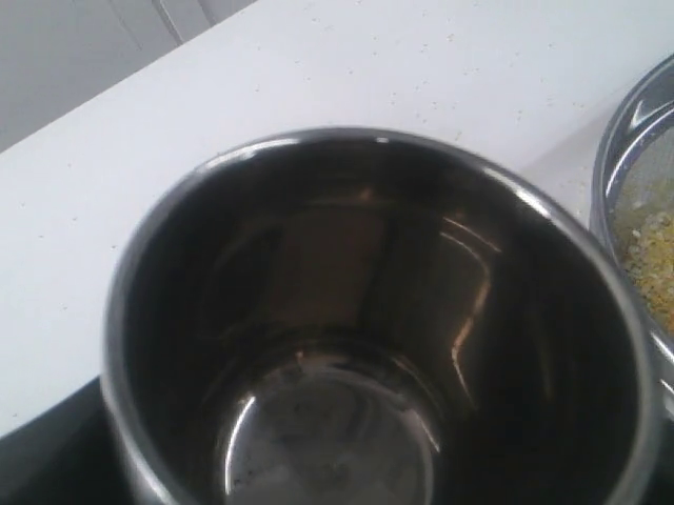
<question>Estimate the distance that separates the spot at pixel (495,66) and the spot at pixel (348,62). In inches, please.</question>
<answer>3.9 inches.</answer>
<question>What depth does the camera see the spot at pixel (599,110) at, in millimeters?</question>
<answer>299 millimeters.</answer>
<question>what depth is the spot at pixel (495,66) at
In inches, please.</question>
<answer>13.1 inches.</answer>
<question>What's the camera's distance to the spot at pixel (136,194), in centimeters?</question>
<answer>34.3 centimeters.</answer>
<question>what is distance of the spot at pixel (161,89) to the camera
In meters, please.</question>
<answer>0.391 meters.</answer>
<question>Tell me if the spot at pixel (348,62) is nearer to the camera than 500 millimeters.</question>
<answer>Yes.</answer>
